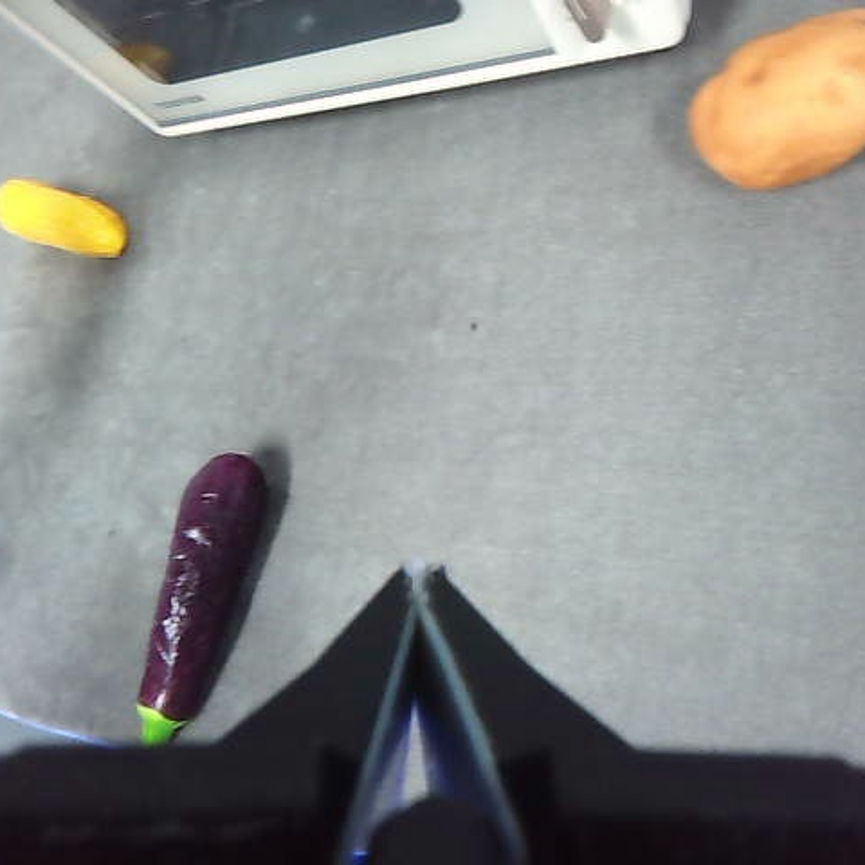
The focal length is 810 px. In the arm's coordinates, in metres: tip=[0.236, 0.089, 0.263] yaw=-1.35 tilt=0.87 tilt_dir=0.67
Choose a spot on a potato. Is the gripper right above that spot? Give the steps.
Potato: pixel (817, 89)
Going straight down, the gripper lands at: (692, 695)
Gap right in the image ≈ 0.088 m
Gap up in the image ≈ 0.232 m
Image right, in the arm's axes = (cos(yaw), sin(yaw)) = (cos(-1.35), sin(-1.35)) = (0.219, -0.976)
Image up, in the arm's axes = (-sin(yaw), cos(yaw)) = (0.976, 0.219)
Move = gap right × image right + gap up × image up = 0.088 × (0.219, -0.976) + 0.232 × (0.976, 0.219) = (0.246, -0.035) m
Target = tip + move = (0.236, 0.089) + (0.246, -0.035) = (0.482, 0.054) m
Distance to move = √(0.246² + (-0.035)²) = 0.248 m
Lined up (within 0.02 m)? 0.248 ≥ 0.02, so no
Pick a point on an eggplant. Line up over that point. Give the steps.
Eggplant: pixel (224, 496)
Going straight down, the gripper lands at: (692, 695)
Gap right in the image ≈ -0.230 m
Gap up in the image ≈ 0.107 m
Image right, in the arm's axes = (cos(yaw), sin(yaw)) = (cos(-1.35), sin(-1.35)) = (0.219, -0.976)
Image up, in the arm's axes = (-sin(yaw), cos(yaw)) = (0.976, 0.219)
Move = gap right × image right + gap up × image up = -0.230 × (0.219, -0.976) + 0.107 × (0.976, 0.219) = (0.054, 0.248) m
Target = tip + move = (0.236, 0.089) + (0.054, 0.248) = (0.290, 0.337) m
Distance to move = √(0.054² + 0.248²) = 0.254 m
Already lined up (within 0.02 m)? 0.254 ≥ 0.02, so no
